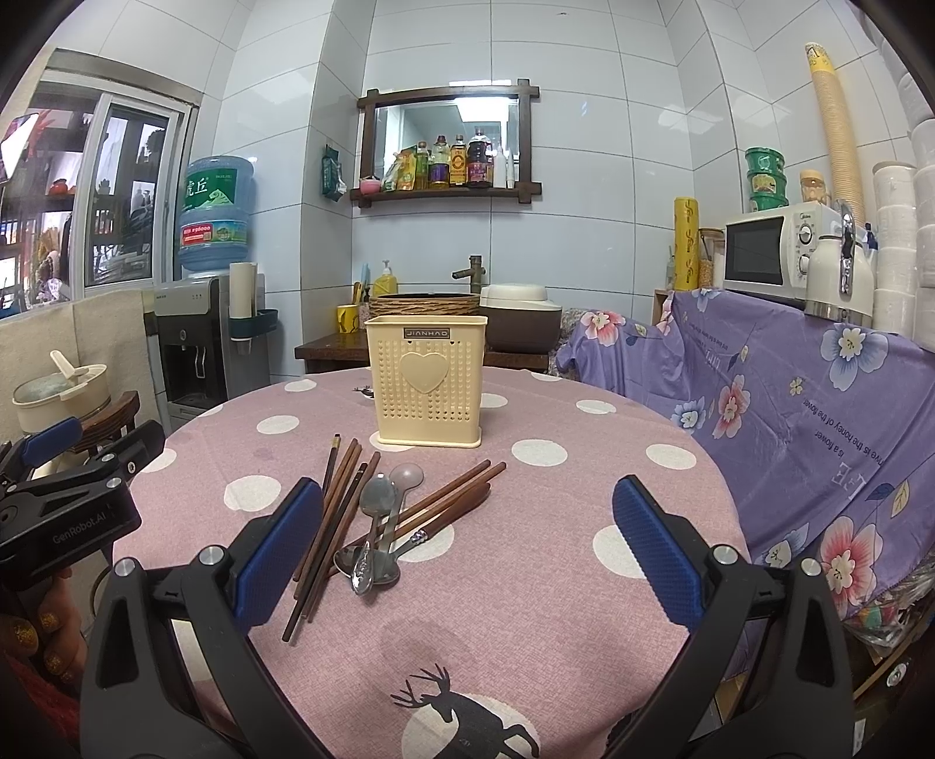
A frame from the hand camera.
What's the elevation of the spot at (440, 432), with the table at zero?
The spot at (440, 432) is 1.8 cm above the table.

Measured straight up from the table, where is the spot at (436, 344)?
Relative to the table, the height of the spot at (436, 344) is 12.9 cm.

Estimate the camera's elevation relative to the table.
The lens's height over the table is 20.5 cm.

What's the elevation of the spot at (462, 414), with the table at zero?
The spot at (462, 414) is 4.4 cm above the table.

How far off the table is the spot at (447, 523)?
The spot at (447, 523) is 0.0 cm above the table.

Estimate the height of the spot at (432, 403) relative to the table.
Measured up from the table, the spot at (432, 403) is at 5.7 cm.

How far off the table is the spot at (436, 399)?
The spot at (436, 399) is 6.2 cm above the table.

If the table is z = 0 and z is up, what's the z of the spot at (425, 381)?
The spot at (425, 381) is 8.5 cm above the table.

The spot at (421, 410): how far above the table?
Measured up from the table, the spot at (421, 410) is at 4.7 cm.

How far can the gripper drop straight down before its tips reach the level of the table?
To bring its tips level with the table, the hand must descend 13.5 cm.

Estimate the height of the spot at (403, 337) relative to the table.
The spot at (403, 337) is 13.7 cm above the table.

